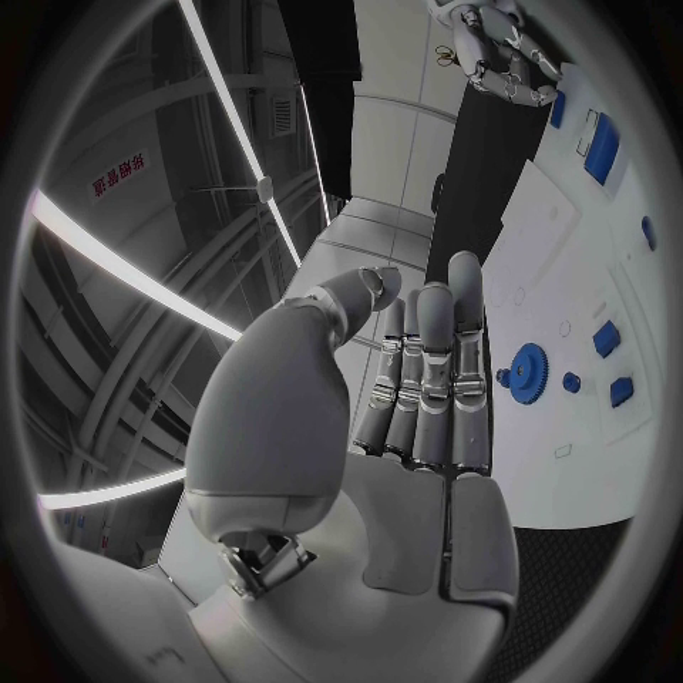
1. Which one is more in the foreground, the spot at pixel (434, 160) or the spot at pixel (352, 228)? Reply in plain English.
Between the spot at pixel (434, 160) and the spot at pixel (352, 228), the one closer to the camera is the spot at pixel (434, 160).
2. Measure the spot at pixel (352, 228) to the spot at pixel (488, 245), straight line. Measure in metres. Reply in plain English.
Between the spot at pixel (352, 228) and the spot at pixel (488, 245), the distance is 1.94m.
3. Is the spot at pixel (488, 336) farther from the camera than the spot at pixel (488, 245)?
Nope.
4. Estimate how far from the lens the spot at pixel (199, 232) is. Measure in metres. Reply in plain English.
The depth of the spot at pixel (199, 232) is 1.96m.
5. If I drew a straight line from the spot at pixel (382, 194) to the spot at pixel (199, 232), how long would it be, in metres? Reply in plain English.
Taking depth into account, the spot at pixel (382, 194) and the spot at pixel (199, 232) are 2.35m apart.
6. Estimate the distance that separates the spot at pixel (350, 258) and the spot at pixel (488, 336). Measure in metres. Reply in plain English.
distance from the spot at pixel (350, 258) to the spot at pixel (488, 336) is roughly 1.67m
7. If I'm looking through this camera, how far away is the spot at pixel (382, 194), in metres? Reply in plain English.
The scene depth at the spot at pixel (382, 194) is 1.98m.
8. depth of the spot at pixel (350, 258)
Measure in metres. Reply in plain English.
From the lens, the spot at pixel (350, 258) is about 1.83m away.
